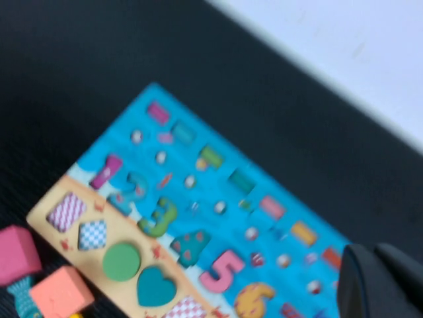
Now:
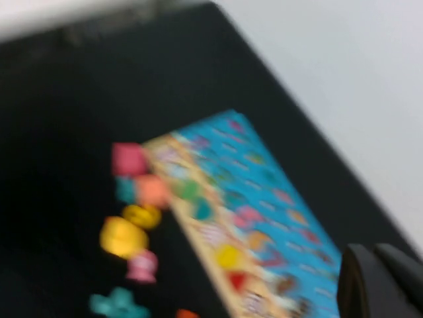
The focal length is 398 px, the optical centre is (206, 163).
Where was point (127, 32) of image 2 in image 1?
out of view
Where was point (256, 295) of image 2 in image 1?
out of view
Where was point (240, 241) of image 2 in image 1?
[224, 312]
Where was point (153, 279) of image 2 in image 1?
out of view
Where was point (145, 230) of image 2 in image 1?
out of view
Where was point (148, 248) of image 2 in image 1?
out of view
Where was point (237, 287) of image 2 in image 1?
out of view
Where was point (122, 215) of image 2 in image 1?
out of view
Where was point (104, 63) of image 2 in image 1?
out of view
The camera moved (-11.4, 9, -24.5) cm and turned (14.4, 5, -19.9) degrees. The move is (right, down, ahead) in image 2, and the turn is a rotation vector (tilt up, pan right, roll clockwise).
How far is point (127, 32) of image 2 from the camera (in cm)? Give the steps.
Same point in image 1: out of view, so can't triangulate
Depth by eye ~ 63.5 cm
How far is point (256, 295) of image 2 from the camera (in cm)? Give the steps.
Same point in image 1: out of view, so can't triangulate
Depth by eye ~ 51.4 cm
